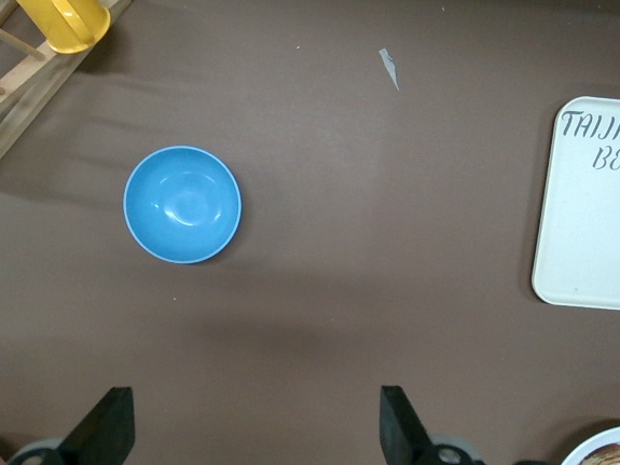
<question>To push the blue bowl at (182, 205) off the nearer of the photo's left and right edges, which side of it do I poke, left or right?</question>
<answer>right</answer>
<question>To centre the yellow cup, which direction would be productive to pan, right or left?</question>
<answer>left</answer>
